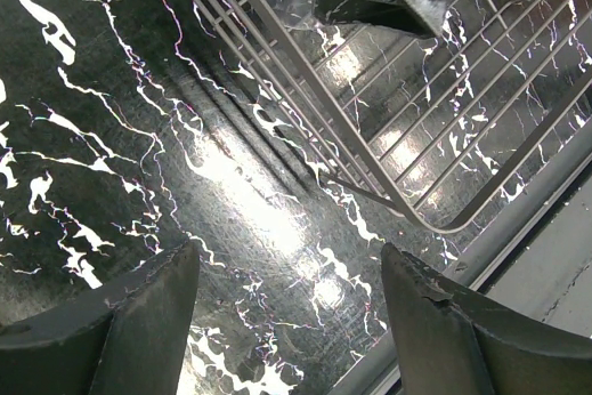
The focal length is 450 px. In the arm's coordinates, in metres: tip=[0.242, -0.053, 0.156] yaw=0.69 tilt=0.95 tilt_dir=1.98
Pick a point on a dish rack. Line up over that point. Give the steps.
Dish rack: pixel (513, 31)
Going straight down, the gripper lands at: (211, 230)
Error right in the picture ≈ 0.256 m
Error up in the picture ≈ 0.171 m
Picture right, in the arm's axes = (cos(yaw), sin(yaw)) = (cos(0.69), sin(0.69)) = (0.771, 0.637)
Picture up, in the arm's axes = (-sin(yaw), cos(yaw)) = (-0.637, 0.771)
Move = error right × picture right + error up × picture up = 0.256 × (0.771, 0.637) + 0.171 × (-0.637, 0.771) = (0.088, 0.295) m
Goal = tip + move = (0.242, -0.053) + (0.088, 0.295) = (0.330, 0.242) m
Length of the move = √(0.088² + 0.295²) = 0.308 m
Lined up already (within 0.02 m)? 0.308 ≥ 0.02, so no
